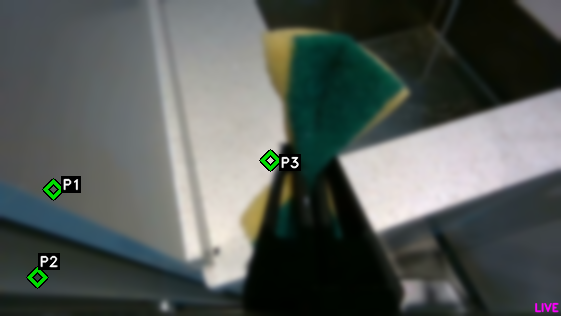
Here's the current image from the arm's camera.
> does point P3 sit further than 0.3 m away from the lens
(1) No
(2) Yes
(2)
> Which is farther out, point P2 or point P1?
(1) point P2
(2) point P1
(1)
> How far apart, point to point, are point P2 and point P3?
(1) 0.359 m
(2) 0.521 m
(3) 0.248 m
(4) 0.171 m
(3)
